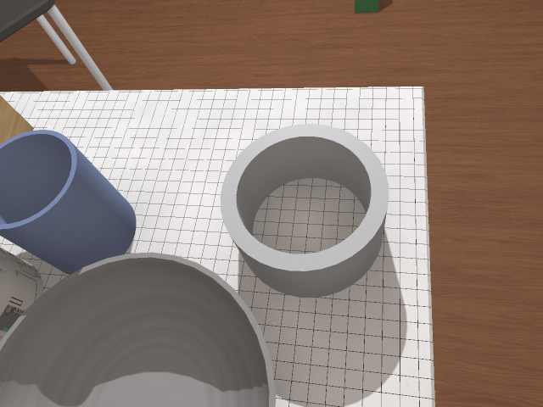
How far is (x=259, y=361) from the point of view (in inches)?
8.63

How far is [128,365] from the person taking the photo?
0.26m

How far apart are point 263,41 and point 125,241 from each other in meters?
1.48

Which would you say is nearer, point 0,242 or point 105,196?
point 105,196

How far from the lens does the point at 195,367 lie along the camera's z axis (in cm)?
25.0

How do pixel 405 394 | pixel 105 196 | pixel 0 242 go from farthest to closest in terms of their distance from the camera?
pixel 0 242
pixel 105 196
pixel 405 394

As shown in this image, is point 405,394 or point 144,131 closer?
point 405,394

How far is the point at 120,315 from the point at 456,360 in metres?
0.96

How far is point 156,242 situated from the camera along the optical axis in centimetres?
29.9

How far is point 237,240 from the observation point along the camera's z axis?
0.772ft

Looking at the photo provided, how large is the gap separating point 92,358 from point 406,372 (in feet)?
0.60

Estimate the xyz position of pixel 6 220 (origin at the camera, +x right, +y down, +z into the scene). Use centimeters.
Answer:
(-16.3, 1.0, 26.6)

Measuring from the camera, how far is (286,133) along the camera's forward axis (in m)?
0.26

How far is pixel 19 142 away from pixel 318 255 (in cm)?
19.1

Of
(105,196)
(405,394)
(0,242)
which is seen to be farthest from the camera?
(0,242)

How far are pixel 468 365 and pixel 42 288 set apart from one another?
3.241 feet

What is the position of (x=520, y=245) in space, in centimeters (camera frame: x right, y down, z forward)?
(63.9, 10.8, 111.1)

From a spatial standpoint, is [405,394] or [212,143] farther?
[212,143]

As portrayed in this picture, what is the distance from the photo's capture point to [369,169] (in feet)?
0.80

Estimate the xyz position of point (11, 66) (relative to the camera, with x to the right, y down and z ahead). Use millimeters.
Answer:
(-1081, -569, 1800)

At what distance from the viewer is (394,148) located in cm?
30.3

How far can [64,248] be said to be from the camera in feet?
0.85

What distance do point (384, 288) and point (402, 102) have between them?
0.472 ft
